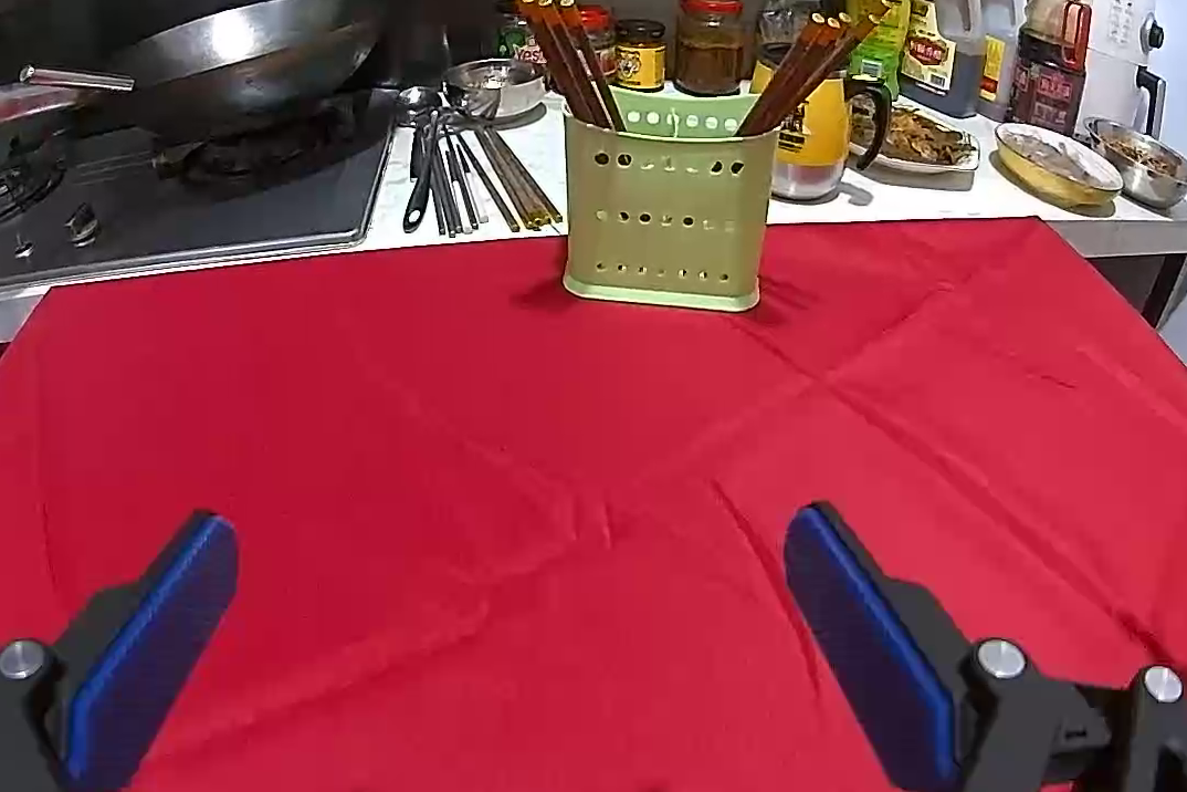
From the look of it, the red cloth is 25.1 cm from the camera.
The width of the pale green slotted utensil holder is 13.2 cm.
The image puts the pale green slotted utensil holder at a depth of 42.2 cm.
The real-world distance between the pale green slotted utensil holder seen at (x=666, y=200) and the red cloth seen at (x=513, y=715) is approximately 31.2 cm.
